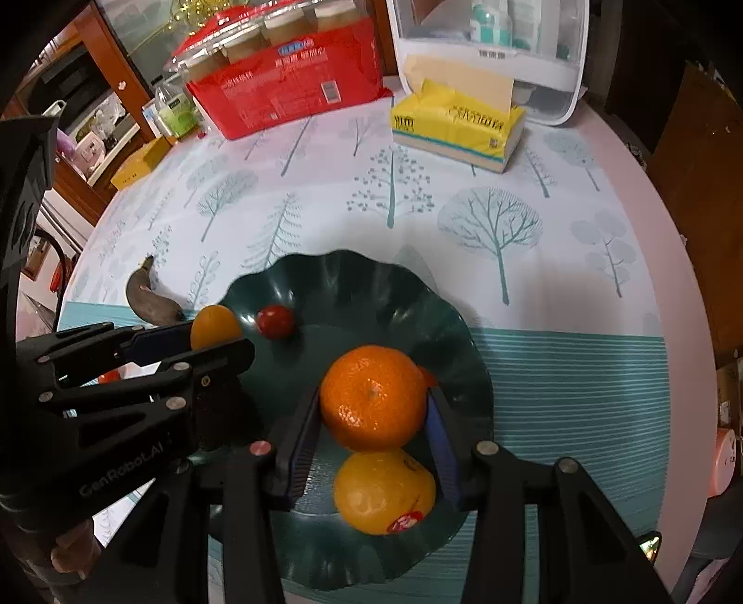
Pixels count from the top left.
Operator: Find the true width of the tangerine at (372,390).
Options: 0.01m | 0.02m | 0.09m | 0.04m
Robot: 0.04m
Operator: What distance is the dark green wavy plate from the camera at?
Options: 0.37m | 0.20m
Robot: 0.20m
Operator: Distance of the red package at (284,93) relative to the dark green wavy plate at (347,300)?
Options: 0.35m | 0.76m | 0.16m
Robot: 0.35m
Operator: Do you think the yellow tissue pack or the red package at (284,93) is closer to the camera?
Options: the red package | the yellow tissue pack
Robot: the yellow tissue pack
